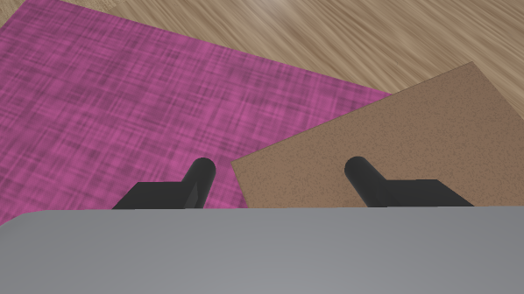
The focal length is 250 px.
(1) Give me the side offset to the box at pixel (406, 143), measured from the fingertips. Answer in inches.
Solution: Right by 3.0 inches
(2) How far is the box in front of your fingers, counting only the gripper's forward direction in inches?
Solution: 0.7 inches
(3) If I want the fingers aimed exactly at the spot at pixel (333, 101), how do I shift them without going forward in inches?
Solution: Right by 2.6 inches and up by 0.4 inches
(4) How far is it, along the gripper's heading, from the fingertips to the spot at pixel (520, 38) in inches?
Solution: 7.4 inches
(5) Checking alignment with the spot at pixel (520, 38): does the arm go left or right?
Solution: Right
